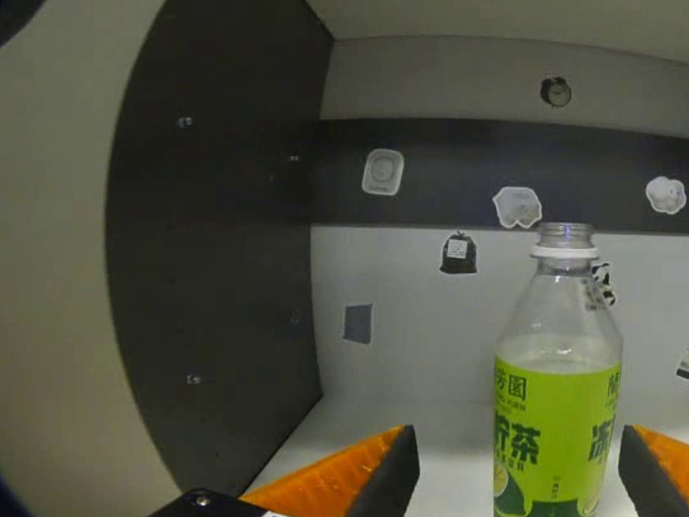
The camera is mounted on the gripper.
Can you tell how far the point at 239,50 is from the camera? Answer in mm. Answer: 234 millimetres.
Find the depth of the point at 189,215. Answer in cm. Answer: 22.2 centimetres.
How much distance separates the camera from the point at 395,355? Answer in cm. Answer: 38.7 centimetres.
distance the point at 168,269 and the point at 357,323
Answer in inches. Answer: 9.0 inches.
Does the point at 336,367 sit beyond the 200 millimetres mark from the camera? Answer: Yes.
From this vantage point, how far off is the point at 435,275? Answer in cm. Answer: 36.8 centimetres.
